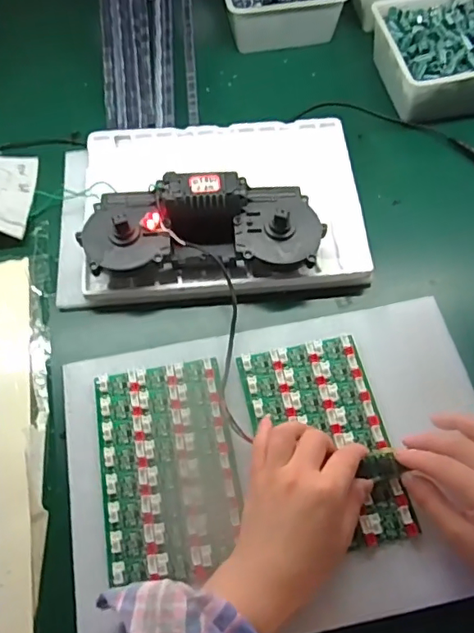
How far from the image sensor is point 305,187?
1.837 feet

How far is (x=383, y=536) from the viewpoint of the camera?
1.329ft

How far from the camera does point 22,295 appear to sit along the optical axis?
52.7cm

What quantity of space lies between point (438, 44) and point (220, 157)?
27.2 centimetres

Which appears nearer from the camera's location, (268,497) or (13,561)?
(268,497)

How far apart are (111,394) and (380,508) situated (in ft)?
0.788

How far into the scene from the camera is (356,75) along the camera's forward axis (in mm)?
680

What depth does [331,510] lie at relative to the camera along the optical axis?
0.358m

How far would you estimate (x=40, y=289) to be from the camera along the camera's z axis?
530 millimetres

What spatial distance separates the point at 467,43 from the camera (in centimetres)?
59.2

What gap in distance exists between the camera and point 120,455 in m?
0.437

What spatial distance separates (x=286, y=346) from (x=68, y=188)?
0.956 ft

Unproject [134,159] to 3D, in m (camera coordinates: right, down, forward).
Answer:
(-0.108, -0.164, 0.574)

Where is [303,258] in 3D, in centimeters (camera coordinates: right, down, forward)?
(6.1, -5.3, 49.5)

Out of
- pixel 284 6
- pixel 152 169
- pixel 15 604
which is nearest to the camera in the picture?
pixel 15 604

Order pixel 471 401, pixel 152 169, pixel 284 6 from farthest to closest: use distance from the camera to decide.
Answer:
pixel 284 6
pixel 152 169
pixel 471 401

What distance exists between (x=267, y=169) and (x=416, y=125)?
0.666ft

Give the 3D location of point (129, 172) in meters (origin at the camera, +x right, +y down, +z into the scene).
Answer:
(-0.111, -0.147, 0.559)

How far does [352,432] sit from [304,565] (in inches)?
4.96

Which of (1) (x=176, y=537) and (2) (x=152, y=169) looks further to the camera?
(2) (x=152, y=169)

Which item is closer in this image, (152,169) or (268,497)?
(268,497)

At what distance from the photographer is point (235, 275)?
51.4 centimetres

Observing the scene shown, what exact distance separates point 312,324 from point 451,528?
0.208 metres
